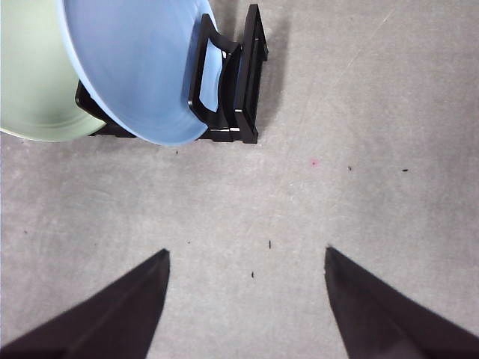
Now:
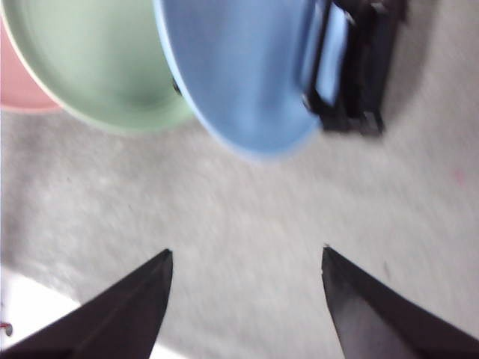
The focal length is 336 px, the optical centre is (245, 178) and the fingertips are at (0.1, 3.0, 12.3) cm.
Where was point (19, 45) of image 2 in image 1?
out of view
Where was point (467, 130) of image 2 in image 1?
[317, 132]
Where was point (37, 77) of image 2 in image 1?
out of view
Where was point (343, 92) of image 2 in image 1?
[223, 107]
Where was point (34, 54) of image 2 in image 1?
out of view
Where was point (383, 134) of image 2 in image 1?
[258, 140]
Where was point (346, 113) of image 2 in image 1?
[228, 124]
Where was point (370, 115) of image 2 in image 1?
[243, 120]
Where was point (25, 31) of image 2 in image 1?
out of view
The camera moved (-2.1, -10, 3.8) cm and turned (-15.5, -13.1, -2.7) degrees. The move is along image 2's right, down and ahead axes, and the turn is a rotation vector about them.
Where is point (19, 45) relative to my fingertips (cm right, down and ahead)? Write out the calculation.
Same point in image 1: out of view, so can't triangulate
Depth ≈ 25.5 cm
Right of the camera = (x - centre x) · depth / focal length = (19 - 245) · 25.5 / 336 = -17.2 cm
Down from the camera = (y - centre y) · depth / focal length = (45 - 178) · 25.5 / 336 = -10.1 cm
Offset = (right, down, depth) - fingertips = (-17.2, -10.1, 25.5) - (0.1, 3.0, 12.3) = (-17.3, -13.1, 13.2) cm
Would closing now pinch that exact spot? no
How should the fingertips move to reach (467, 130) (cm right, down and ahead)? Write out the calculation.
Same point in image 1: (317, 132)
Lens distortion: small
Corrected for the turn = (317, 132) rotated by (15.5, 13.1, 2.7) degrees = (418, 31)
Parallax in y = 31 - 130 = -99 px
Pixels from centre = 31 - 178 = -147 px
Depth = (focal length · move down - pixels from centre · move ahead) / parallax = (336 · (-10) - (-147) · 3.8) / (-99) = (-3360 - (-558.6)) / (-99) = -2801.4 / (-99) = 28.3 cm
Right of the camera ≈ 18.5 cm
Down from the camera ≈ -4.0 cm
Offset = (right, down, depth) - fingertips = (18.5, -4.0, 28.3) - (0.1, 3.0, 12.3) = (18.4, -7.0, 16.0) cm
Would closing now pinch that exact spot? no
